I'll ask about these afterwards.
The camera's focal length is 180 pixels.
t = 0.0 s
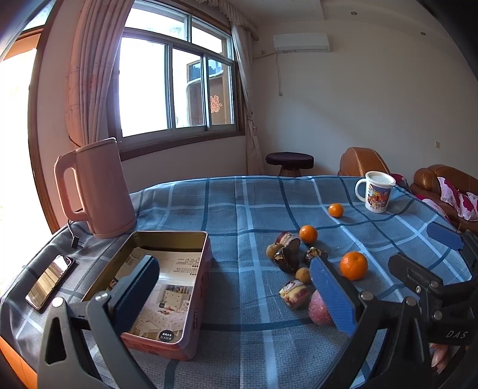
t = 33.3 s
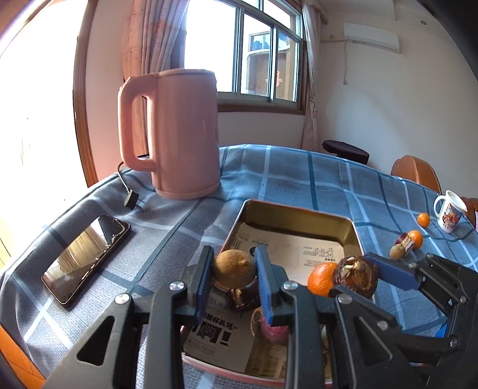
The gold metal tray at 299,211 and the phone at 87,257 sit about 28.6cm from each other.
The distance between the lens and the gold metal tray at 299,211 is 22.4cm.
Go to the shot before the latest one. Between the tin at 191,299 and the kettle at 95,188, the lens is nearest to the tin.
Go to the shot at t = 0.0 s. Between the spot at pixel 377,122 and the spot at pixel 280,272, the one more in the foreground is the spot at pixel 280,272.
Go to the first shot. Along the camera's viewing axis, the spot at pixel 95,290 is 17.6cm out.
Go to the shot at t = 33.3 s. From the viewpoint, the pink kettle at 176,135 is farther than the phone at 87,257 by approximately 9.7cm.
